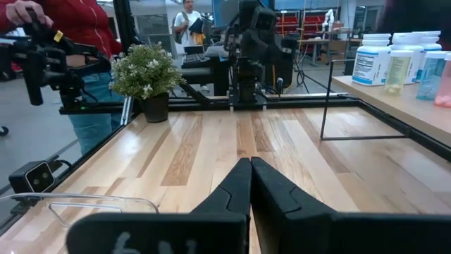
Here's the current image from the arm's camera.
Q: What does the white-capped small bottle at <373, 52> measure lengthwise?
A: 82 mm
